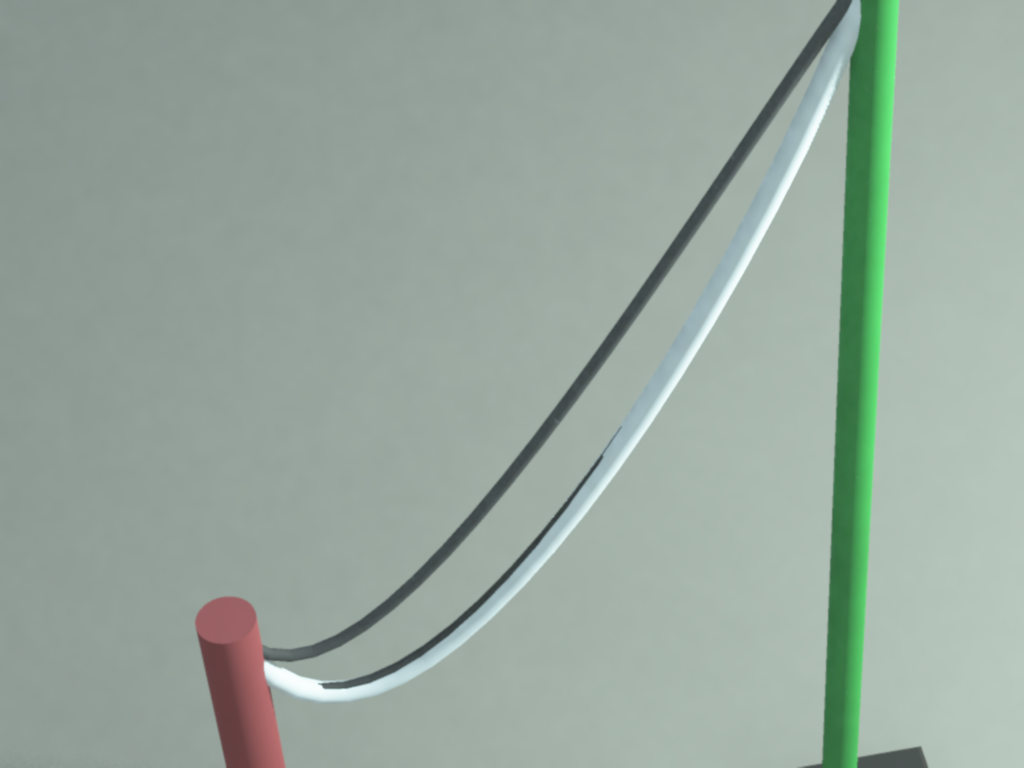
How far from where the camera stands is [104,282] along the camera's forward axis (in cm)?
129.3

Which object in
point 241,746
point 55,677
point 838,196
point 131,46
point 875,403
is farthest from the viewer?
point 131,46

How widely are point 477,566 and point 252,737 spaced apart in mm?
244

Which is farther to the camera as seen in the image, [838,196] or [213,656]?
[838,196]

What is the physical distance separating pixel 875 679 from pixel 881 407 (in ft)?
0.50

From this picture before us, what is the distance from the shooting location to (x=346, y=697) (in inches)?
36.64

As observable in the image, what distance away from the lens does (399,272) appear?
1.29 meters

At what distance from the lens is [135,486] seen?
119.9cm

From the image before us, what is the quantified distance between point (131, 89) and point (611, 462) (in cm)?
59.6

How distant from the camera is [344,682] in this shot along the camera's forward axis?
36.65 inches

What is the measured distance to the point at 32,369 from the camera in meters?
1.25

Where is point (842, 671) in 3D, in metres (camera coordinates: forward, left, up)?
(0.963, -0.116, -0.101)

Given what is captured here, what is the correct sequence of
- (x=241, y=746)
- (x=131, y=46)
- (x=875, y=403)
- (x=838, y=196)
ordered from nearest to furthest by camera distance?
(x=875, y=403) → (x=241, y=746) → (x=838, y=196) → (x=131, y=46)

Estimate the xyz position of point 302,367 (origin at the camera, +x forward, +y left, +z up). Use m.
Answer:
(1.245, 0.095, 0.008)

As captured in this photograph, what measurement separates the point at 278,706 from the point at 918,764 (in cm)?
25.8

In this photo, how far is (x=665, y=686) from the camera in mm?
1105

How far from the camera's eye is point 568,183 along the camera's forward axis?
4.344 ft

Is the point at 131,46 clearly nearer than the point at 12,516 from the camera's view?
No

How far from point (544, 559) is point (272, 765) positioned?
127 mm

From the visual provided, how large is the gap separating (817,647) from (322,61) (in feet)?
1.49

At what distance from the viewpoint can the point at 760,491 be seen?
3.858 feet

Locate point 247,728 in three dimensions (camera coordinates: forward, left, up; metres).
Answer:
(0.923, 0.089, -0.116)
